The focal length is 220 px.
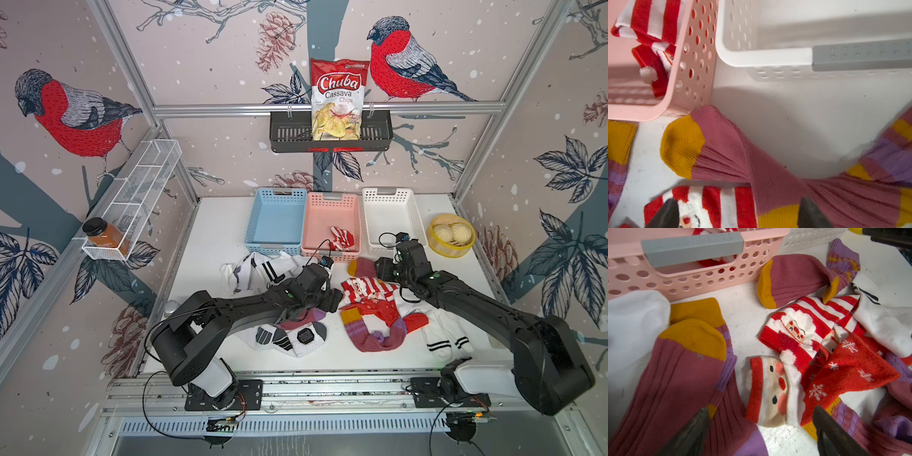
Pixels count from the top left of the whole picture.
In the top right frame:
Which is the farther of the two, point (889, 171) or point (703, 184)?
point (703, 184)

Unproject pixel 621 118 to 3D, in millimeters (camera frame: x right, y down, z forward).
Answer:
(-103, 3, 151)

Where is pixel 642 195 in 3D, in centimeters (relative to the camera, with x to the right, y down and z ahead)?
(-12.5, 7.9, 22.8)

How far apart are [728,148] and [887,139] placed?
12.9 cm

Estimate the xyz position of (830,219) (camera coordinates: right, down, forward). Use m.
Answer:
(0.048, 0.067, 0.166)

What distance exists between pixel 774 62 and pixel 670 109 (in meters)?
0.08

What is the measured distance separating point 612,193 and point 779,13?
25.6 cm

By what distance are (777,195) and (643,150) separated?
163mm

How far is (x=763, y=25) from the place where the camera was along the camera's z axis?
0.23m

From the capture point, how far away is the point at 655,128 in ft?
0.78

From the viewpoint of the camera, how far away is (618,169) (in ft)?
0.75

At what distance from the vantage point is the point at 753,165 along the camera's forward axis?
16.0 cm

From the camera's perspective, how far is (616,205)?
230mm

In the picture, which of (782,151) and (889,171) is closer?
(889,171)

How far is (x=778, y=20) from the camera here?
0.23 m

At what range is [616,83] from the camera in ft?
0.84

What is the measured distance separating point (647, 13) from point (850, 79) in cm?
20.8

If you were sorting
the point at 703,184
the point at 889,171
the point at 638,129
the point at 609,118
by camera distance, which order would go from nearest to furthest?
the point at 609,118 < the point at 889,171 < the point at 703,184 < the point at 638,129

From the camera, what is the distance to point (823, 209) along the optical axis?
16.4 cm

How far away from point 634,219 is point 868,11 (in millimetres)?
305

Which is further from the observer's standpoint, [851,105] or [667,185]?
[667,185]

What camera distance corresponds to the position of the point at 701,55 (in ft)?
0.64

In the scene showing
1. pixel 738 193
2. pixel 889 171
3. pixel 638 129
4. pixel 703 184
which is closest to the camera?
pixel 889 171
